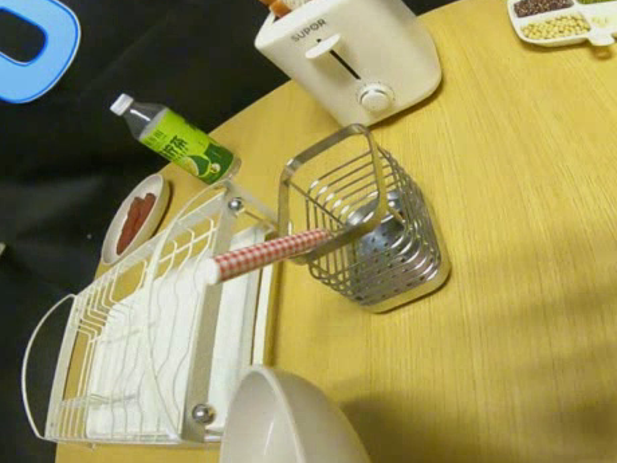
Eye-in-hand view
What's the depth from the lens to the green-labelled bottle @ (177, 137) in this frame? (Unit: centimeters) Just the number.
55.0
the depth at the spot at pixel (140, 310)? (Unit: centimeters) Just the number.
56.8
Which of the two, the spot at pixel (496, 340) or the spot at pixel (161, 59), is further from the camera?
spot at pixel (161, 59)
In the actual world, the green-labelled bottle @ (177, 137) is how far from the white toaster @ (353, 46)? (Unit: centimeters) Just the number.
28.2
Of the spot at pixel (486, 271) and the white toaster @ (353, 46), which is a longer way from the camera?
white toaster @ (353, 46)
